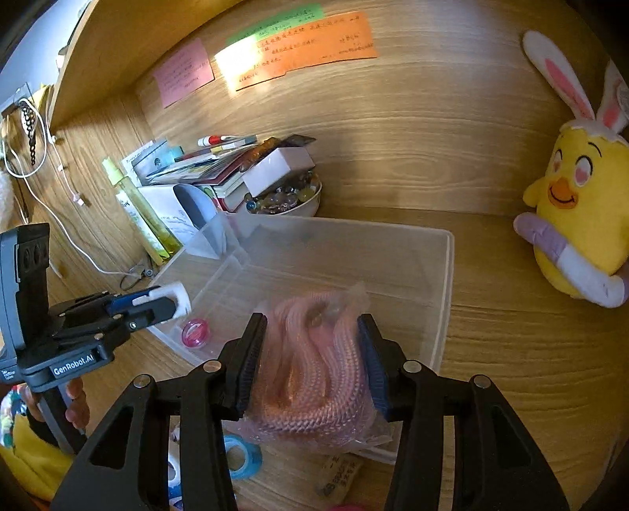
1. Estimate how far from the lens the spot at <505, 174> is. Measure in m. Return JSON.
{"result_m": 0.217}
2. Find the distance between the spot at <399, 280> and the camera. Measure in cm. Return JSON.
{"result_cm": 21.9}
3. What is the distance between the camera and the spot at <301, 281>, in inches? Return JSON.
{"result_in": 10.5}
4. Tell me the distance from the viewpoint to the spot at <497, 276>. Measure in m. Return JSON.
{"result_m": 0.199}
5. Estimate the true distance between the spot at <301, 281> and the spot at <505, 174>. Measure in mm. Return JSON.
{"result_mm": 291}
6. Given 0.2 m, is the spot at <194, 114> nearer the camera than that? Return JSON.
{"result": false}
